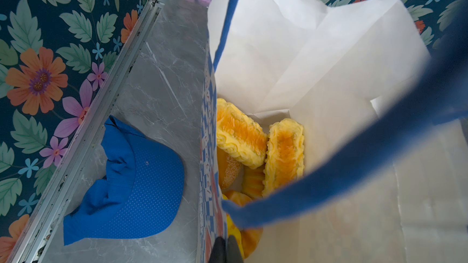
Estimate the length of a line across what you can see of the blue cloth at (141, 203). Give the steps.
Actual size ≈ 14.4 cm
Opposite edges: (94, 183), (174, 217)
Size in the image = √((174 - 94)² + (217 - 183)²) = 87 px
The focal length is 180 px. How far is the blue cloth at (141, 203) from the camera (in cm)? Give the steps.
Depth = focal length · actual size / size in the image = 180 · 14.4 / 87 = 29.8 cm
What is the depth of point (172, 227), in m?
0.33
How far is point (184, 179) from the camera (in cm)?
34.7
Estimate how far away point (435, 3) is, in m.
0.41
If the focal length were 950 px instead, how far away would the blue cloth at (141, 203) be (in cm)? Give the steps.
Depth = focal length · actual size / size in the image = 950 · 14.4 / 87 = 157.2 cm
